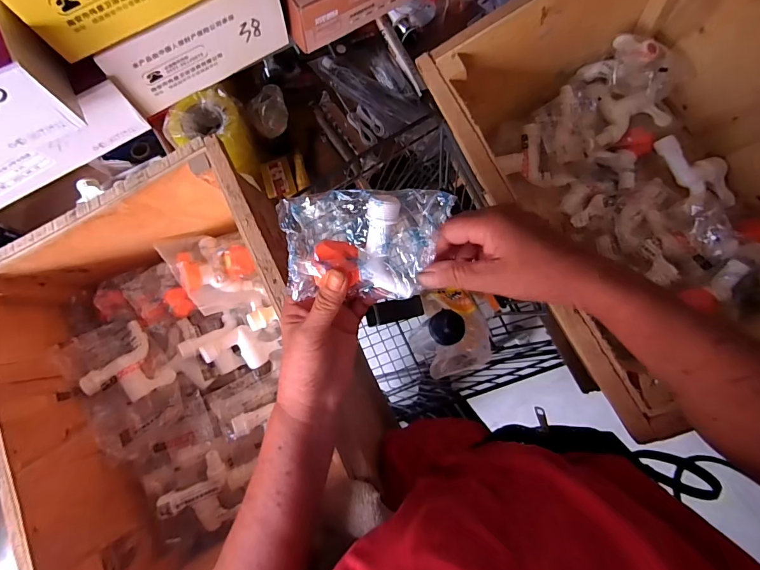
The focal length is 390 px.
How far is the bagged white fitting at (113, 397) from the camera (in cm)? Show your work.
Edges: (72, 339), (132, 458)
True size ≈ 17.3 cm
Apparent size = √((132 - 72)² + (458 - 339)²) = 133 px
Distance from the camera = focal length × true size / apparent size = 390 × 17.3 / 133 = 50.7 cm
